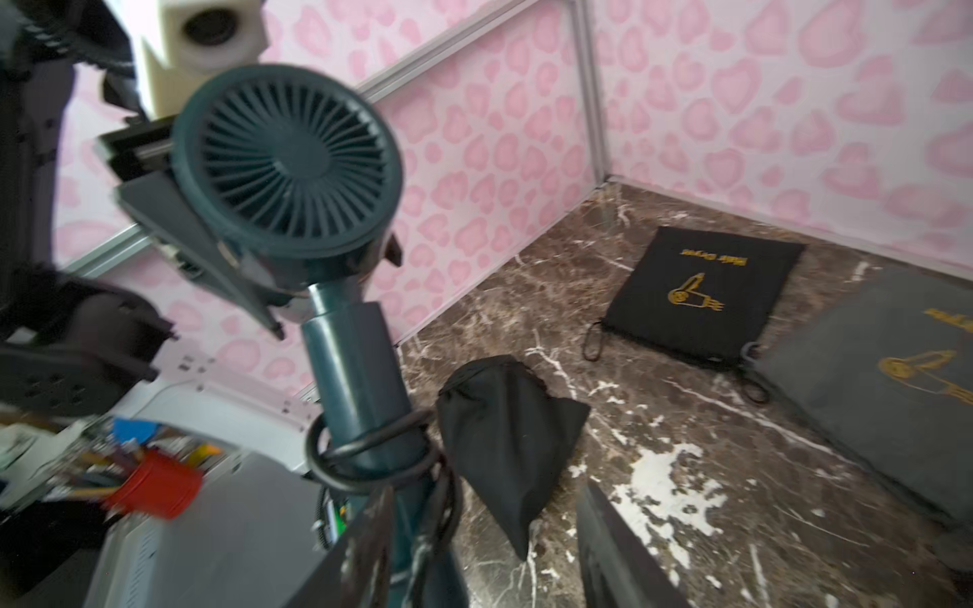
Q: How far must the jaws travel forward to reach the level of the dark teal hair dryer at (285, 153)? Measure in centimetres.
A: 6.0 cm
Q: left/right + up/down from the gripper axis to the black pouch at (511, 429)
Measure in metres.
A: 0.033 m right, then 0.232 m down
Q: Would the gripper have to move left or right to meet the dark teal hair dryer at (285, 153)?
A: left
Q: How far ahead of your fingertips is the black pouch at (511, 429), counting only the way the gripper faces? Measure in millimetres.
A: 254 mm
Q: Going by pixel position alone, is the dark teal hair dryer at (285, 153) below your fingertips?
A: no
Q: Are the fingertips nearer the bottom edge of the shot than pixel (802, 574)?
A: no
